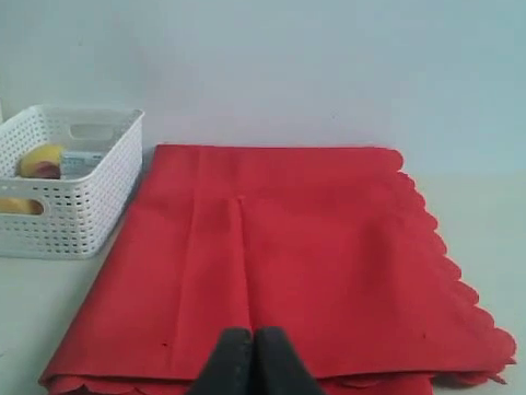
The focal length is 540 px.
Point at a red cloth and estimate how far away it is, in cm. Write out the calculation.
Pixel: (285, 259)
Opposite edges: (98, 272), (481, 306)
Size in pixels = √((481 - 98)² + (306 - 272)²) = 385 px
Physical size ≈ 33.1 cm
Depth = focal length · physical size / size in pixels = 540 · 33.1 / 385 = 46.4 cm
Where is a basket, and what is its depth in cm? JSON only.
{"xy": [49, 189], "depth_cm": 48.5}
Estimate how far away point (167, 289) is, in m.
0.46
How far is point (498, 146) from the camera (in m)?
0.68
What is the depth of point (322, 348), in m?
0.40
